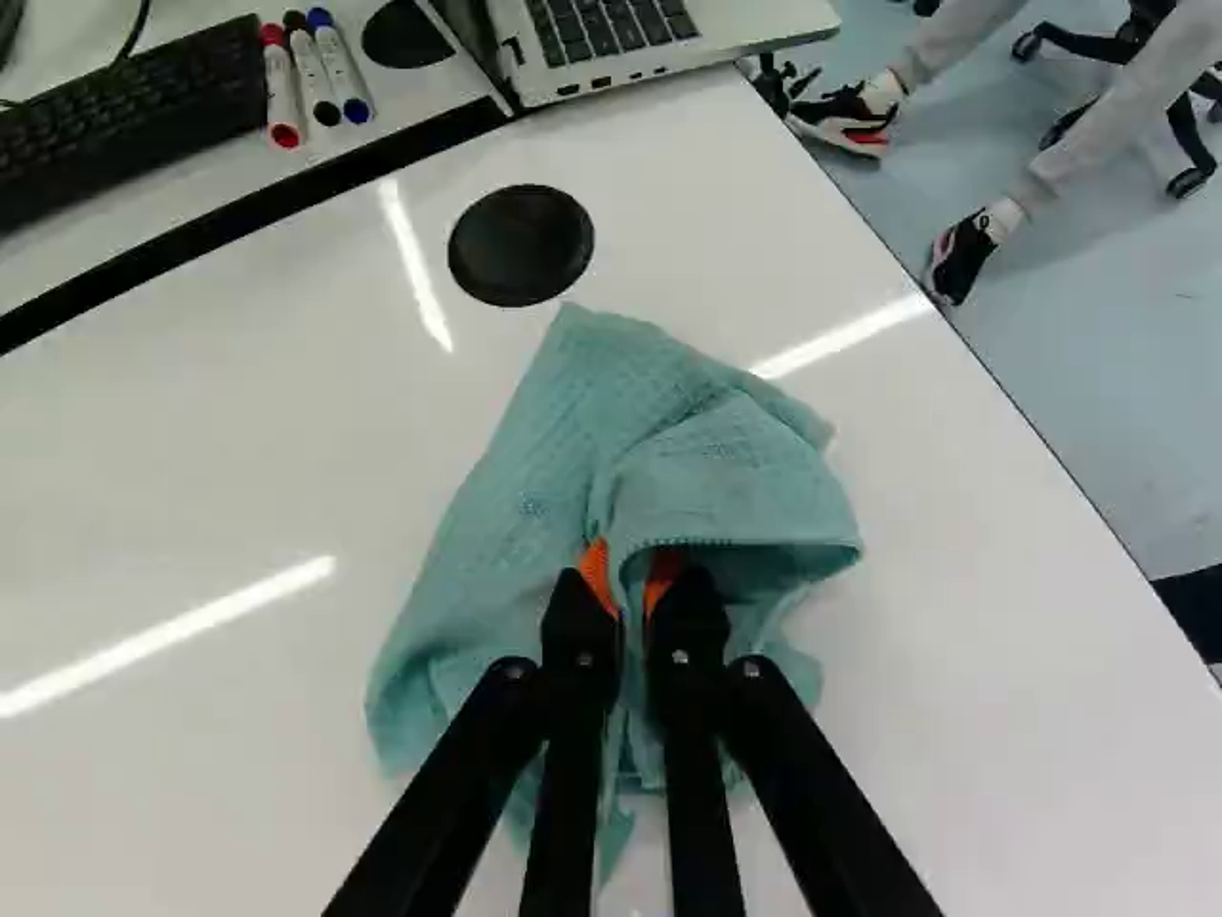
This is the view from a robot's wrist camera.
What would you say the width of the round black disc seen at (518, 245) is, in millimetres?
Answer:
90 millimetres
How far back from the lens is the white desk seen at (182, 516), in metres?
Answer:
0.237 metres
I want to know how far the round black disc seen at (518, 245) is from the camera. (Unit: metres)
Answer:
0.277 metres
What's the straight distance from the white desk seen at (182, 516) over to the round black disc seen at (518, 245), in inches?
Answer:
9.3 inches
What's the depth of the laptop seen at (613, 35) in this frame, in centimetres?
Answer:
30.1 centimetres
